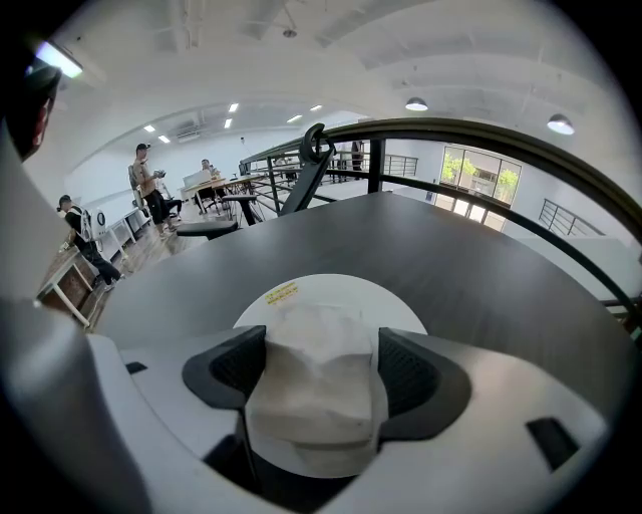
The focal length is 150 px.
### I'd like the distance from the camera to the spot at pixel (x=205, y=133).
The distance between the lens and the spot at pixel (x=205, y=133) is 426.9 cm.

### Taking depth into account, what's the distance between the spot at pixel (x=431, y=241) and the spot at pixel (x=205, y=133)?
The segment joining the spot at pixel (x=431, y=241) and the spot at pixel (x=205, y=133) has a length of 811.4 cm.

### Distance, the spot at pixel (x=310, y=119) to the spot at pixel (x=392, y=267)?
Measured in 3D, the distance from the spot at pixel (x=310, y=119) to the spot at pixel (x=392, y=267) is 759.2 cm.

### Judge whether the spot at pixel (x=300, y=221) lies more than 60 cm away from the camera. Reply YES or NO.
NO

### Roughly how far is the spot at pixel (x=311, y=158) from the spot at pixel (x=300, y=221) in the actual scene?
As the crow flies, the spot at pixel (x=311, y=158) to the spot at pixel (x=300, y=221) is 41.9 cm.

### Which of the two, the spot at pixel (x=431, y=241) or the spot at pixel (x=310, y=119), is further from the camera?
In this photo, of the spot at pixel (x=431, y=241) and the spot at pixel (x=310, y=119), the more distant one is the spot at pixel (x=310, y=119).

